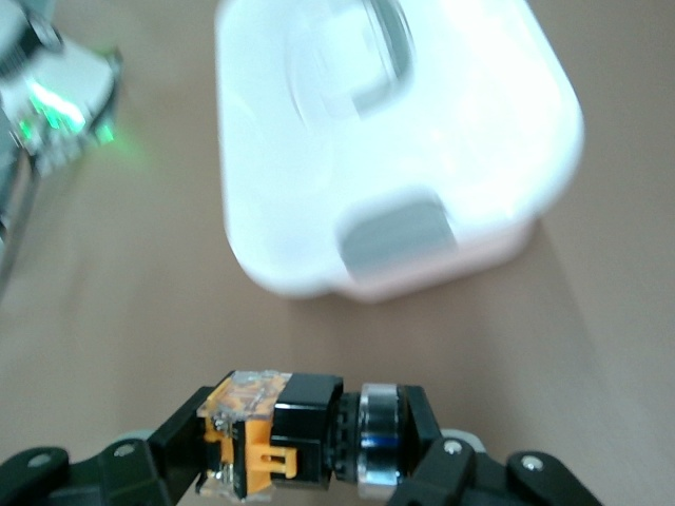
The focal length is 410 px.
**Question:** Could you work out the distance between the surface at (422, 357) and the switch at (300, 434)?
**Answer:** 255 mm

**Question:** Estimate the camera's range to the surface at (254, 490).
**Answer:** 122 mm

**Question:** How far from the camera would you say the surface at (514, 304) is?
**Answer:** 341 mm

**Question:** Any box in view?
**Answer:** yep

